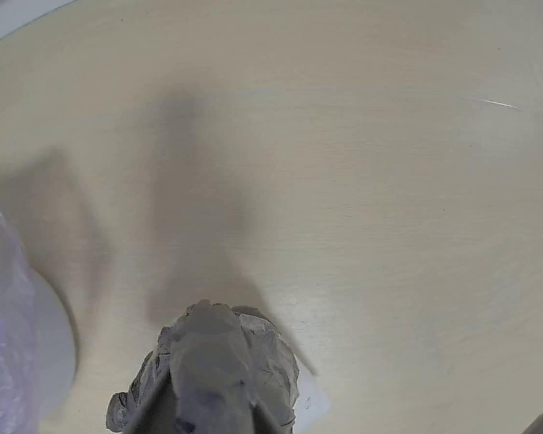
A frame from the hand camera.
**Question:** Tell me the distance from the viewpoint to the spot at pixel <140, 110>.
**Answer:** About 0.228 m from the camera.

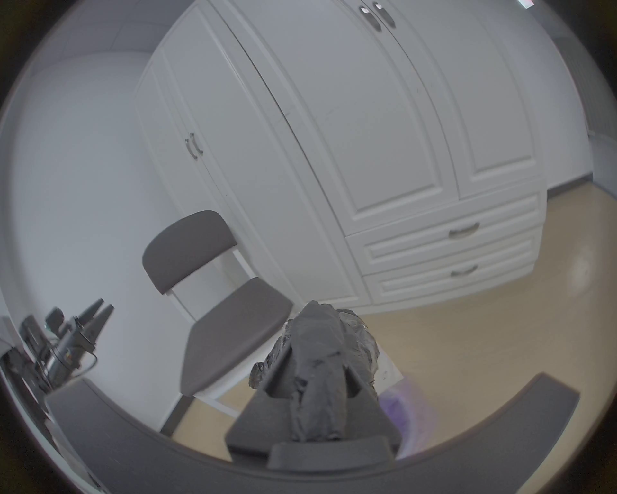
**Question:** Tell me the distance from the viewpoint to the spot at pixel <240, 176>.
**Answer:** About 0.576 m from the camera.

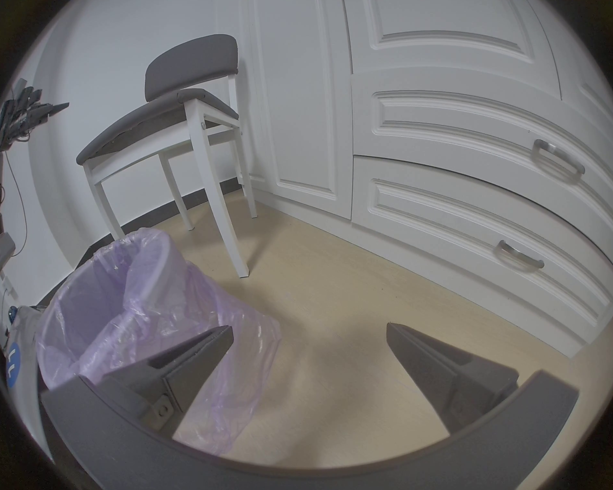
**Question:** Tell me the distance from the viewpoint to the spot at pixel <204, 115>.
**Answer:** About 0.246 m from the camera.

